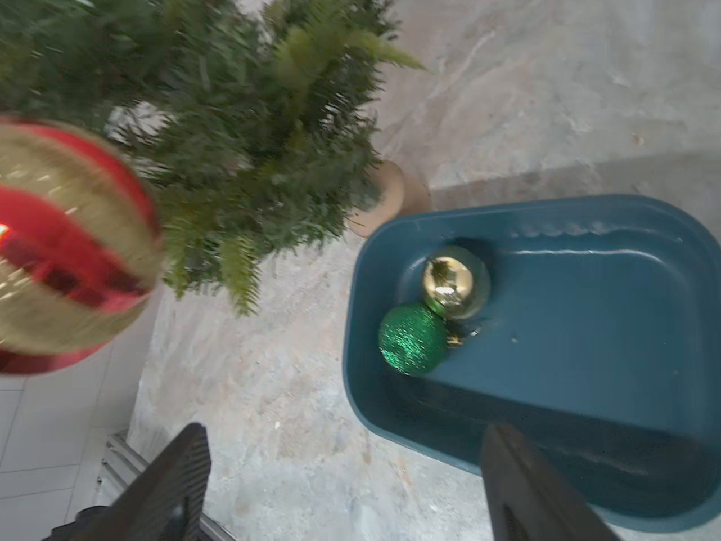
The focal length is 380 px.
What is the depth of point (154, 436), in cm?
64.4
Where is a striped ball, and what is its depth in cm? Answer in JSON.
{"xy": [2, 232], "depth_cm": 10.2}
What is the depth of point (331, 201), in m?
0.219
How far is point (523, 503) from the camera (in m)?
0.075
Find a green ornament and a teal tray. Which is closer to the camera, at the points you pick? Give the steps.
Green ornament: at (411, 328), depth: about 30.9 cm
Teal tray: at (602, 359), depth: about 26.3 cm
Compare the depths: 26.3 < 30.9
Answer: teal tray
